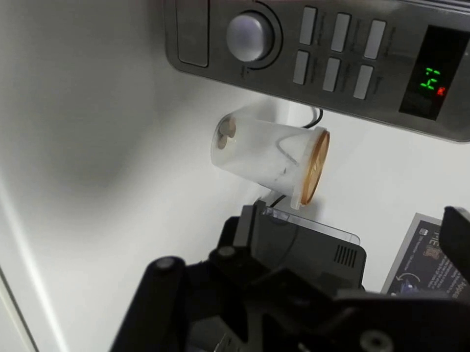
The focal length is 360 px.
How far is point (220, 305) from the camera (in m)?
0.12
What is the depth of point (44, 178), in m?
0.23
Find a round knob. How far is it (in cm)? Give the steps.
Pixel: (250, 31)
Endpoints: (226, 42), (272, 31)
Size in pixels = √((272 - 226)² + (42 - 31)²) = 47 px
True size ≈ 3.3 cm
Depth = focal length × true size / size in pixels = 360 × 3.3 / 47 = 25.3 cm
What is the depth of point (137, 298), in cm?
9.3
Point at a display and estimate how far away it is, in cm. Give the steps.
Pixel: (444, 44)
Endpoints: (417, 115), (450, 28)
Size in pixels = √((450 - 417)² + (115 - 28)²) = 93 px
True size ≈ 5.3 cm
Depth = focal length × true size / size in pixels = 360 × 5.3 / 93 = 20.5 cm
